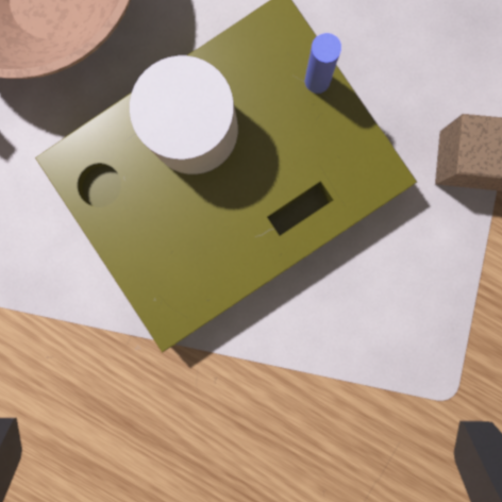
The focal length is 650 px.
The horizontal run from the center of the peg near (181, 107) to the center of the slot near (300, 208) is 6 cm.
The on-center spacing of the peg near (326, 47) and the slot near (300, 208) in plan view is 6 cm.
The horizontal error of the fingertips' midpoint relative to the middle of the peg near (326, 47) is 12 cm.
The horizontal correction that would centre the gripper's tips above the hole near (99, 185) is 10 cm.
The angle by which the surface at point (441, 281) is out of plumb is 90 degrees.
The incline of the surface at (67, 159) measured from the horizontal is 0 degrees.
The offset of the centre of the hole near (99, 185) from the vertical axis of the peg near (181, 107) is 5 cm.
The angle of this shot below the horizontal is 88 degrees.
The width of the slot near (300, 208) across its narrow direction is 1 cm.
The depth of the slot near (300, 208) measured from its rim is 2 cm.
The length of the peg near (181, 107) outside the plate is 4 cm.
